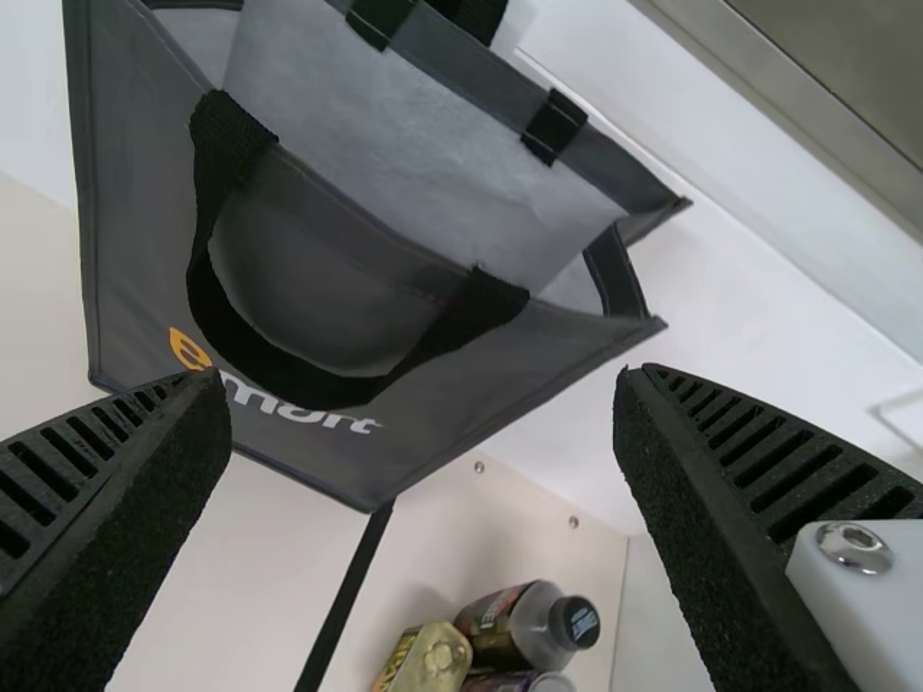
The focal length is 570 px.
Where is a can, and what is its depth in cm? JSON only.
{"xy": [430, 656], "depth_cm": 49.2}
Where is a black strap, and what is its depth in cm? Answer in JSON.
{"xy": [558, 121], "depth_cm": 32.0}
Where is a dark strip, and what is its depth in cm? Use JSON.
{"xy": [325, 645], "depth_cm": 49.6}
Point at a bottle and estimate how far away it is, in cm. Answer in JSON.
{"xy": [527, 626], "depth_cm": 45.9}
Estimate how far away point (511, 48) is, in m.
0.321
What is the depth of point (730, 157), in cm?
49.8
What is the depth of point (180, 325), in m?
0.335
